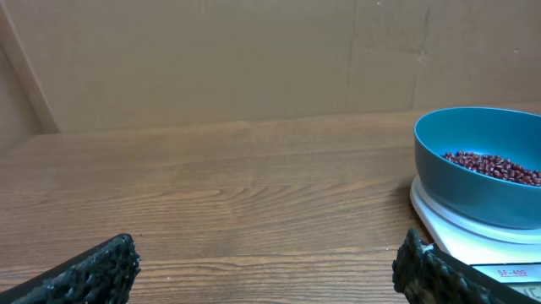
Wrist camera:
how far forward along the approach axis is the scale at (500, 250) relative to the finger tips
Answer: Around 12.2 centimeters to go.
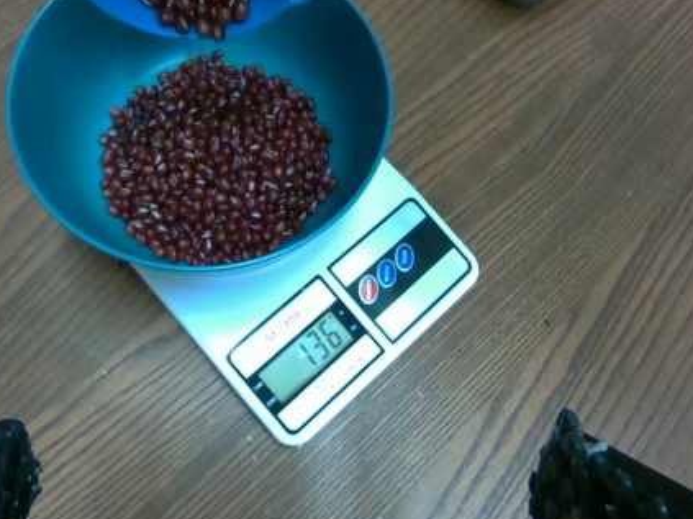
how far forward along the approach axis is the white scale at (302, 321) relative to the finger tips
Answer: Around 17.5 centimeters to go.
